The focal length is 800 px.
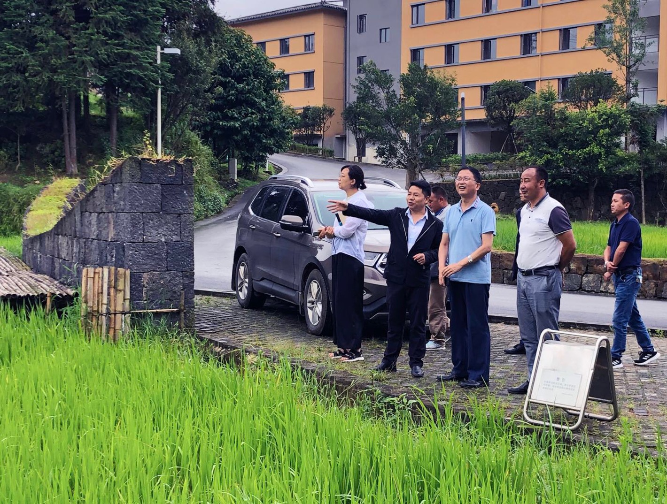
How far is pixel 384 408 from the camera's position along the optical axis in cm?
587

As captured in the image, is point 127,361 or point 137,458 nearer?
point 137,458

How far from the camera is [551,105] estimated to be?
123 feet

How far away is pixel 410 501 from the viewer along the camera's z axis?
3516mm

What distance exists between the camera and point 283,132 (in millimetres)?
46781

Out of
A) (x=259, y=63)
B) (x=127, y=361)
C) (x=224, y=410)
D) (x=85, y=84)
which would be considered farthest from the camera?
(x=259, y=63)

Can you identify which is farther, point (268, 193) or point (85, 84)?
point (85, 84)

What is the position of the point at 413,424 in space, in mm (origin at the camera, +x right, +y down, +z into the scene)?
(499, 1078, 4977)

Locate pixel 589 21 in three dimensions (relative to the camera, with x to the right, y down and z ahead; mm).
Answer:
(16954, -15304, 52969)

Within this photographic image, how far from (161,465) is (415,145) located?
43.0 m

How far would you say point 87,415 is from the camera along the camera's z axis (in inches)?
185

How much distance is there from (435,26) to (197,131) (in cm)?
2594

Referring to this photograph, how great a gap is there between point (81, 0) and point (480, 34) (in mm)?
34717

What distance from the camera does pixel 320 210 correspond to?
407 inches

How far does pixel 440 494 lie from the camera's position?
3475 mm

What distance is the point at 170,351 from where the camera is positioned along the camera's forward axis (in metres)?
7.00

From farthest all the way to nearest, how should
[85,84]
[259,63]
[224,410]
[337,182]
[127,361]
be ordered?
[259,63]
[85,84]
[337,182]
[127,361]
[224,410]

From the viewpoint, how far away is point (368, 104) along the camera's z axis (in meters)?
47.1

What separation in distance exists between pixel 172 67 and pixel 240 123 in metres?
7.41

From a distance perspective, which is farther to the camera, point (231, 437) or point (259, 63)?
point (259, 63)

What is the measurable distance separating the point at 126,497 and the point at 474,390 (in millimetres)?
4152

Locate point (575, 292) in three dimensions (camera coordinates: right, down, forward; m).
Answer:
(5.12, 0.86, 16.91)

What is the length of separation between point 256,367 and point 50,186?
43.2 ft
